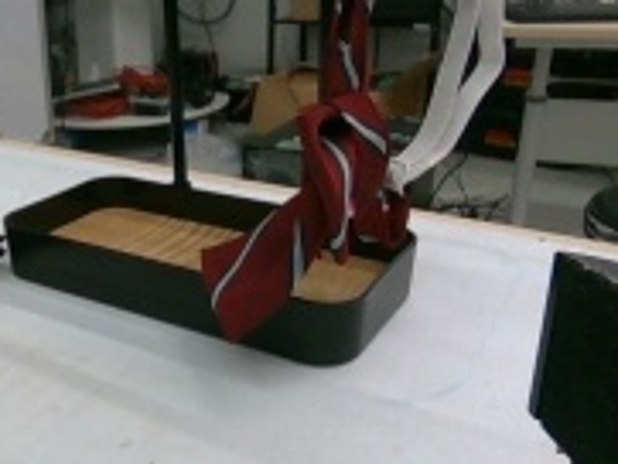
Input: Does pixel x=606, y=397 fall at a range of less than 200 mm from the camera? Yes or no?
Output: Yes.
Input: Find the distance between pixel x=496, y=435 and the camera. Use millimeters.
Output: 278
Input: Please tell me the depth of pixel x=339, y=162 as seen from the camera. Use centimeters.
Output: 26.2
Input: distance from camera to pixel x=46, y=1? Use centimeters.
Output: 278.7
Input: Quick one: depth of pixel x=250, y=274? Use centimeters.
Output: 29.7
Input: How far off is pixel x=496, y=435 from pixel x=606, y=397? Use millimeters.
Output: 192
